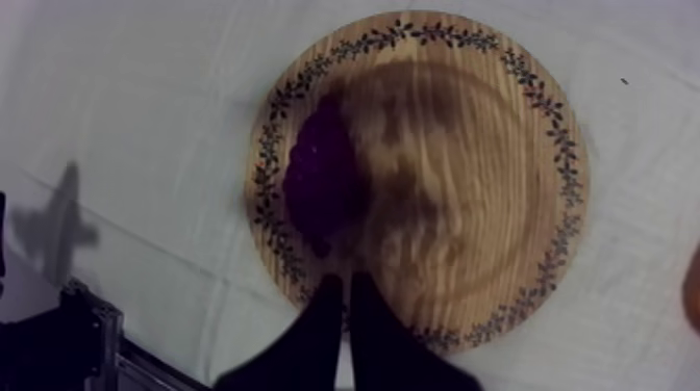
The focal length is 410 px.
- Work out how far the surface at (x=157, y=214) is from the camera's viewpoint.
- 38.8 cm
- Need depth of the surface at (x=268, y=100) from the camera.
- 36.1 cm
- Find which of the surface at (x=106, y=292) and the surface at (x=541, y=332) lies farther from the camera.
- the surface at (x=106, y=292)
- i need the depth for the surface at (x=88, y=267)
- 40.7 cm
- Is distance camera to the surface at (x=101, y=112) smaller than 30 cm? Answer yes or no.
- no
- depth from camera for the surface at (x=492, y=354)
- 34.2 cm
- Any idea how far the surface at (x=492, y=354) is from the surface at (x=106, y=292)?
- 42.9 cm
